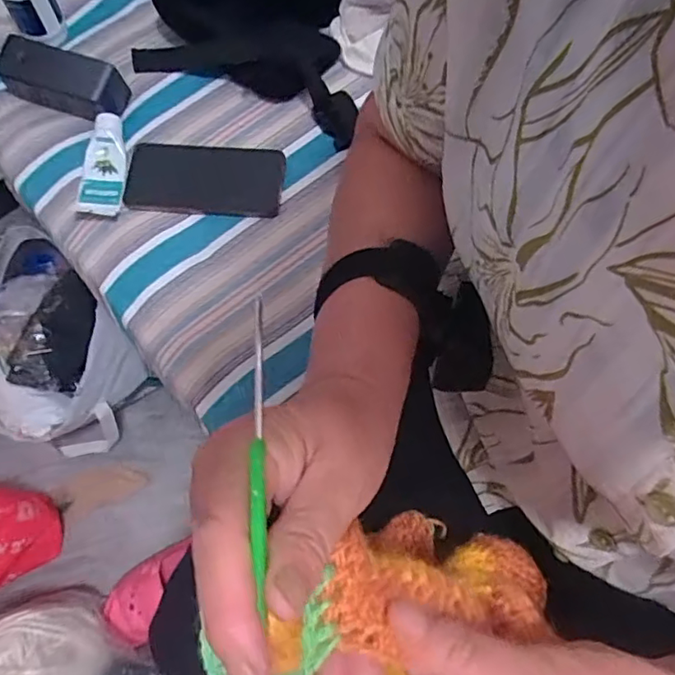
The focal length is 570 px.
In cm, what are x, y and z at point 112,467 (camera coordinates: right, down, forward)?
(-40.9, 23.6, 102.9)

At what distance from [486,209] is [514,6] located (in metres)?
0.077

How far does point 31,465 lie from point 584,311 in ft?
3.643

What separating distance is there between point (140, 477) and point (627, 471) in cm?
94.1

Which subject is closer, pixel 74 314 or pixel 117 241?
pixel 117 241

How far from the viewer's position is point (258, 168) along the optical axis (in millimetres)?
608

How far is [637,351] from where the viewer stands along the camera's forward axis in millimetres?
197

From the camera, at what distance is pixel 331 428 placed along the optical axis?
22.4 cm

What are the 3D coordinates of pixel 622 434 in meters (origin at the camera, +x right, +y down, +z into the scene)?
(0.106, 0.036, 0.210)

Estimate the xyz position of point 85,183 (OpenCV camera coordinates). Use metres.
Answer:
(-0.272, -0.165, 0.611)

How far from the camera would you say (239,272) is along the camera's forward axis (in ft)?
1.869

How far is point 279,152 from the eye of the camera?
613 mm

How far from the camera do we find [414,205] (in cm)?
32.9

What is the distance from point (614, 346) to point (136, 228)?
51.3 centimetres

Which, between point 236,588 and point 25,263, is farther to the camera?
point 25,263

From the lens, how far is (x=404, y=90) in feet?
0.988

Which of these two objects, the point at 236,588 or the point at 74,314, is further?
the point at 74,314

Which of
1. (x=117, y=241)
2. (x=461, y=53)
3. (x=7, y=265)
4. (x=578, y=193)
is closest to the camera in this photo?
(x=578, y=193)

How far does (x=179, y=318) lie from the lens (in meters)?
0.558

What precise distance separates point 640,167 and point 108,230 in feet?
1.756

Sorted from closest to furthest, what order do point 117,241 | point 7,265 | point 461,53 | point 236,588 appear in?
point 236,588 → point 461,53 → point 117,241 → point 7,265

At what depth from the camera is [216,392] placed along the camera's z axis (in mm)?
537

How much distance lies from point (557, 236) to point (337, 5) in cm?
61.1
